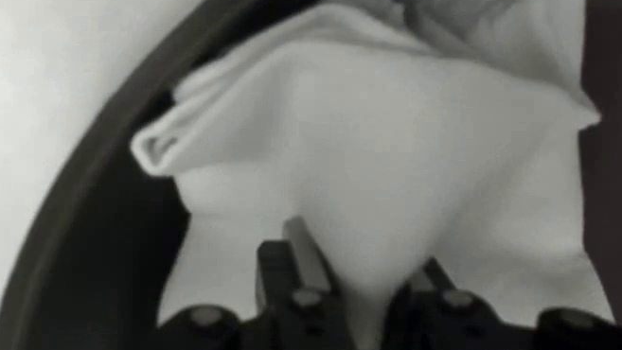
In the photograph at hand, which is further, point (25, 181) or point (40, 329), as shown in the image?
point (25, 181)

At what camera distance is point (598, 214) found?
0.712 ft

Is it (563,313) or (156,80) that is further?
(156,80)

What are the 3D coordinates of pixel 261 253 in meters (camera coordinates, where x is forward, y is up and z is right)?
(0.158, -0.018, -0.011)

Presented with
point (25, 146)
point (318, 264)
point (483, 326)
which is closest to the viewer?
point (483, 326)

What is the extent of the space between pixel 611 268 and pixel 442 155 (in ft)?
0.319

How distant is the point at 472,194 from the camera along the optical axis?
6.29 inches

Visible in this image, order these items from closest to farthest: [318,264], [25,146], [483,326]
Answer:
[483,326], [318,264], [25,146]

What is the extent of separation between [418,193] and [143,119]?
64 millimetres

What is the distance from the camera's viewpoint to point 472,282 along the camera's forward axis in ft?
0.545

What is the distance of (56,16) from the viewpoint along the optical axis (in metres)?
0.183

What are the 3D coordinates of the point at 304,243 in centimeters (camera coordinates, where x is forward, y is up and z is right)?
(15.7, -1.5, -0.2)

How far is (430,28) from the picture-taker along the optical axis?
0.168m

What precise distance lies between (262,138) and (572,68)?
7.3cm

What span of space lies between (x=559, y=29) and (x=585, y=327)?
7.5 cm

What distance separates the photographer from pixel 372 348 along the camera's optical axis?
15.1cm

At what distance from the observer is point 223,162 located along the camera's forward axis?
0.164m

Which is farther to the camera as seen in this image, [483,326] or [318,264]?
[318,264]

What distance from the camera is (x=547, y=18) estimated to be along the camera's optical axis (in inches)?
6.65

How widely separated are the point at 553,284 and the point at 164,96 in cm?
10.1

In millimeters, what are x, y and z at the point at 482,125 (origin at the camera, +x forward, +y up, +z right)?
(155, 11, 36)

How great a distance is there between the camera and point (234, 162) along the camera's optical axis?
0.536 feet

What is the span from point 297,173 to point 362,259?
0.080ft
